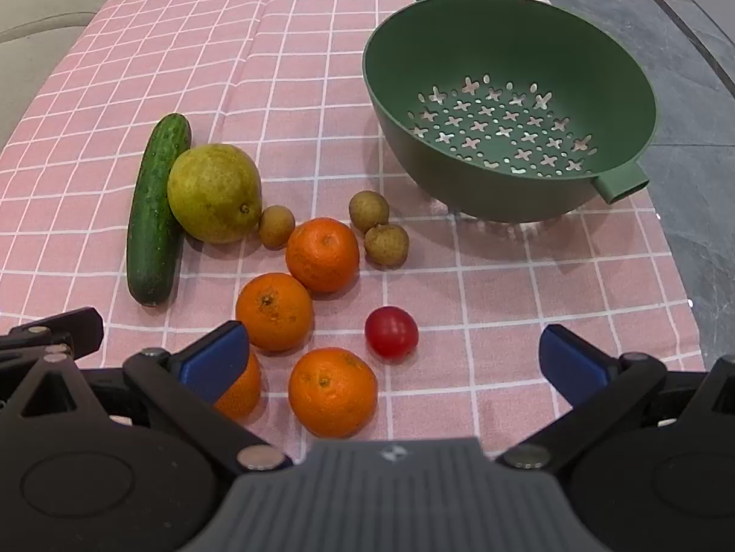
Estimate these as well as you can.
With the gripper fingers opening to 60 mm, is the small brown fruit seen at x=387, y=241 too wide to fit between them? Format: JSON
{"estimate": false}
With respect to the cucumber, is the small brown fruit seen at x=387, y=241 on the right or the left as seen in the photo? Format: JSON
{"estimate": "right"}
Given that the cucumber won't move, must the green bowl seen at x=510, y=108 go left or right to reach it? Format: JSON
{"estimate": "left"}
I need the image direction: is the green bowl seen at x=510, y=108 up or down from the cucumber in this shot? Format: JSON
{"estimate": "up"}
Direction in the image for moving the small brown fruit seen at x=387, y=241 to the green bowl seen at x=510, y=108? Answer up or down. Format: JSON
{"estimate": "up"}
